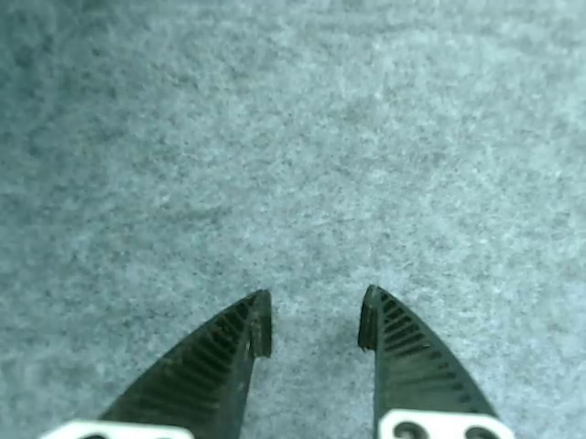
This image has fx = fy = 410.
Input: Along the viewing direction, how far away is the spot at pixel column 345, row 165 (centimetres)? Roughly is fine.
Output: Roughly 13 cm.
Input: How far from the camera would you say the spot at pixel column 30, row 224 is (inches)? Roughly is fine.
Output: Roughly 5 in.
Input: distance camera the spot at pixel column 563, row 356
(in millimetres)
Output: Roughly 141 mm.
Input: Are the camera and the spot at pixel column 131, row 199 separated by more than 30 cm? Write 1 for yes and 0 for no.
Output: 0
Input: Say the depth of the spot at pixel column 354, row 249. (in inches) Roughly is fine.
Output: Roughly 5 in.
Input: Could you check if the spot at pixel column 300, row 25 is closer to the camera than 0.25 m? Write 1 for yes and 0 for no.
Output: 1
